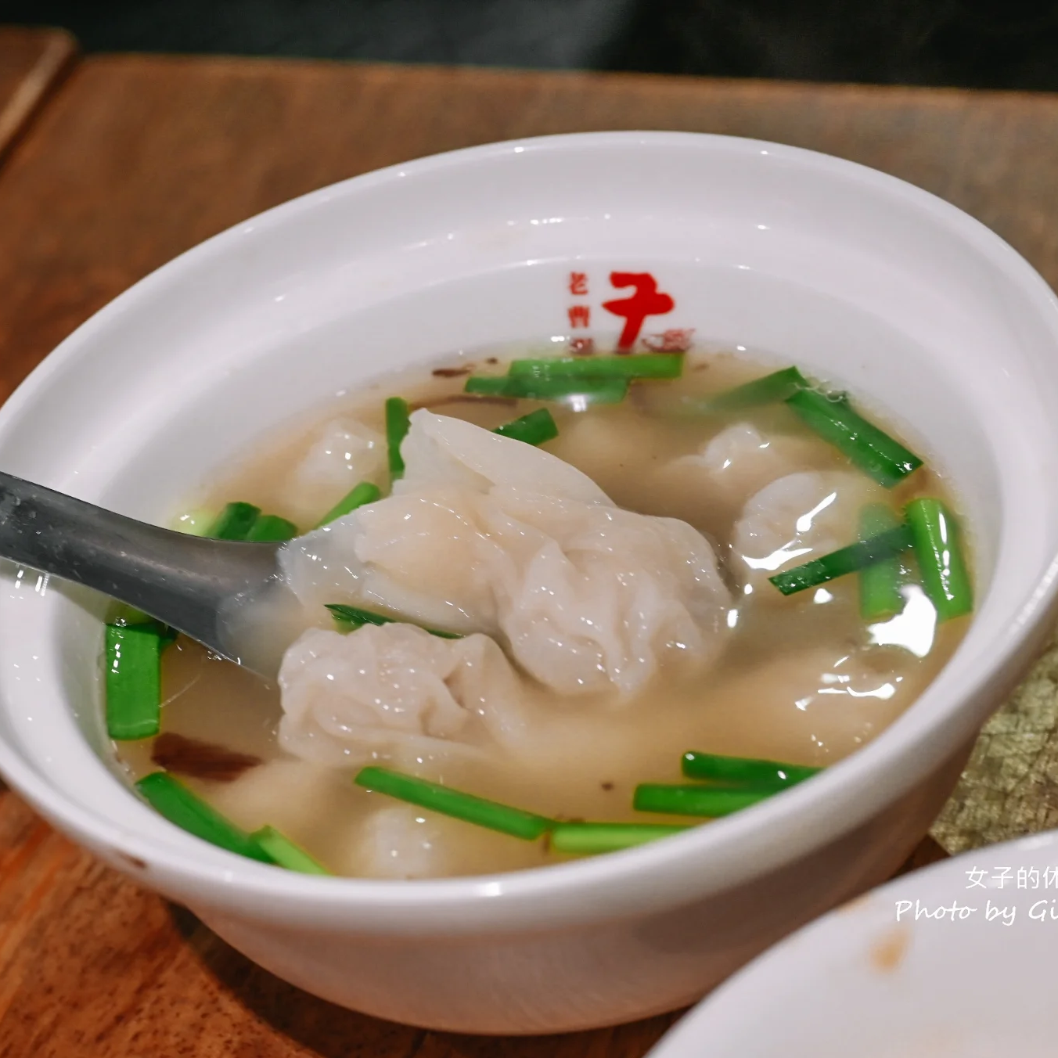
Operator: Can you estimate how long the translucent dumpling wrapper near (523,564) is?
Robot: around 66 mm
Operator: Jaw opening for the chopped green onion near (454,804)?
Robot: around 4 mm
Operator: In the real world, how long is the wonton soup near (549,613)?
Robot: around 128 mm
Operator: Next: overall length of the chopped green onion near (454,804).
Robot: around 27 mm
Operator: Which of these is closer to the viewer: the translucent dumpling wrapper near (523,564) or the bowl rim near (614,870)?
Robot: the bowl rim
